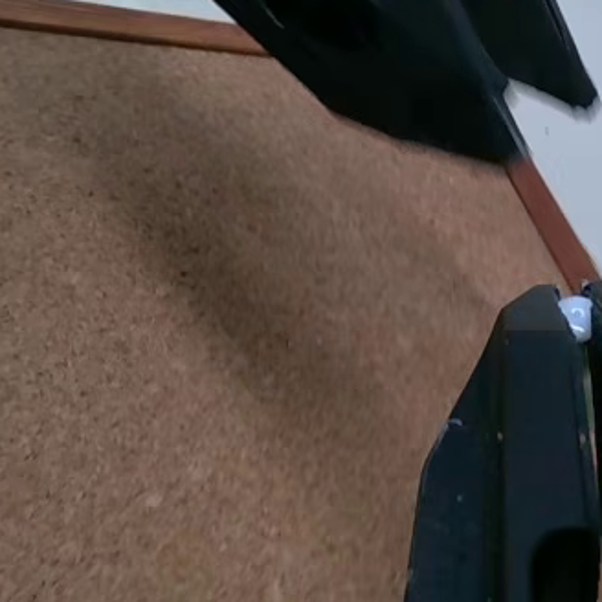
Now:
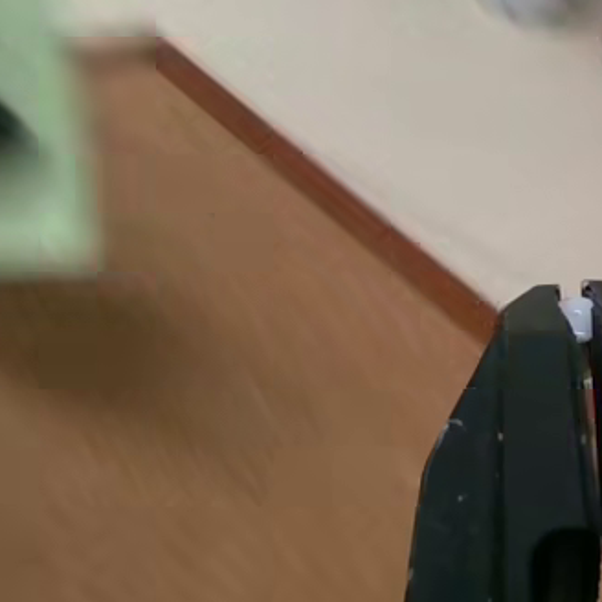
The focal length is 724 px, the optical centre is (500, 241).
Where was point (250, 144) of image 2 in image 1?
[536, 221]
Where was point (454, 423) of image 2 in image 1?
on the gripper
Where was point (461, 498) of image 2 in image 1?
on the gripper
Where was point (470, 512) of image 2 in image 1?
on the gripper
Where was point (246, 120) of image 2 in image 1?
[538, 192]
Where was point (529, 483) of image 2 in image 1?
on the gripper
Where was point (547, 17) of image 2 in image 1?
out of view
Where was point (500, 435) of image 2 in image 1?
on the gripper
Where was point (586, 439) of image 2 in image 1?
on the gripper
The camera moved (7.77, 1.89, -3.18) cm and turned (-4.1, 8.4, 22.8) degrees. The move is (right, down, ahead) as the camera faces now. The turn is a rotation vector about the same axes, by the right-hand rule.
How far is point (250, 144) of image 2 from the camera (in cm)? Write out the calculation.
Same point in image 1: (536, 221)
Lens distortion: small
Corrected for the turn = (536, 221) rotated by (4.1, -8.4, -22.8) degrees = (411, 179)
Parallax in x = 411 - 250 = 161 px
Pixels from centre = 411 - 500 = -89 px
Depth = (focal length * move right - pixels from centre * move ahead) / parallax = (724 * 7.77 - (-89) * (-3.18)) / 161 = (5625.48 - 283.02) / 161 = 5342.46 / 161 = 33.2 cm
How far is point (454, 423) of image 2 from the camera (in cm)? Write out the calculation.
Same point in image 1: it moves with the camera, so can't triangulate
Estimated depth ~ 7.1 cm
